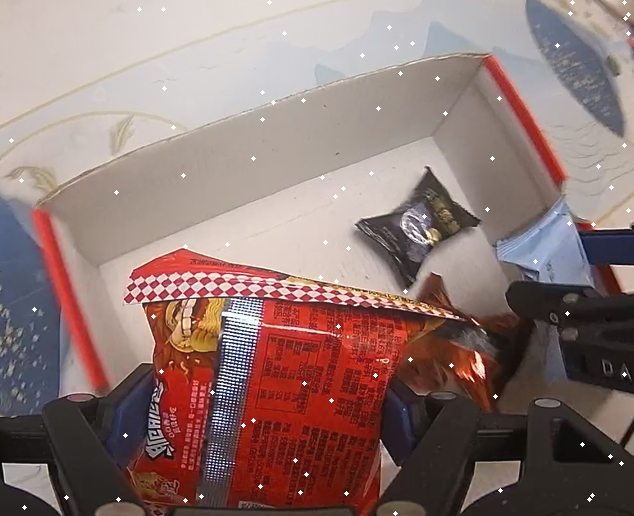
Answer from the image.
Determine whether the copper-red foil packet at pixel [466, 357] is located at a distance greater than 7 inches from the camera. Yes
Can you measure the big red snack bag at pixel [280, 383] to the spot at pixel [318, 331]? Roughly 0.7 inches
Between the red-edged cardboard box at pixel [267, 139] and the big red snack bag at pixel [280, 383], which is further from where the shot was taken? The red-edged cardboard box
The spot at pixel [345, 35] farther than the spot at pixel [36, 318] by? Roughly 4.1 inches
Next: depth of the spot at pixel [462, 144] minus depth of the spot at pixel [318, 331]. Roughly 8.5 inches
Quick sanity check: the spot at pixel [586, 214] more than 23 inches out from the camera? No
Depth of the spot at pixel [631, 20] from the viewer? Roughly 19.2 inches
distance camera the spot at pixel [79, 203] Roughly 8.7 inches
